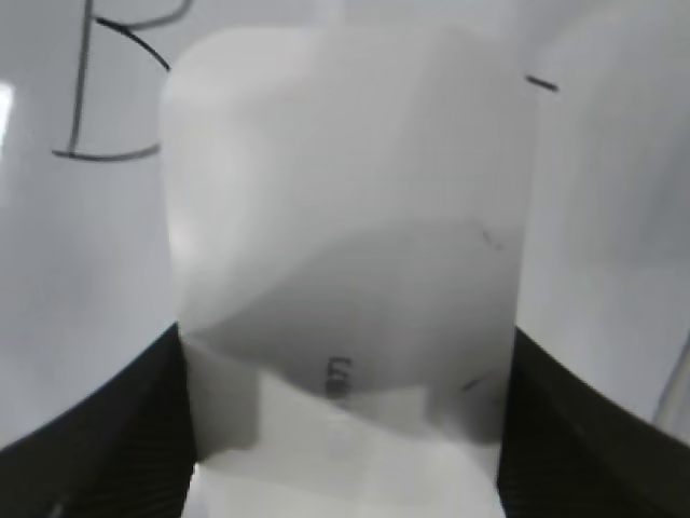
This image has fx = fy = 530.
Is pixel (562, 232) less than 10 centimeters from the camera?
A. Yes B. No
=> B. No
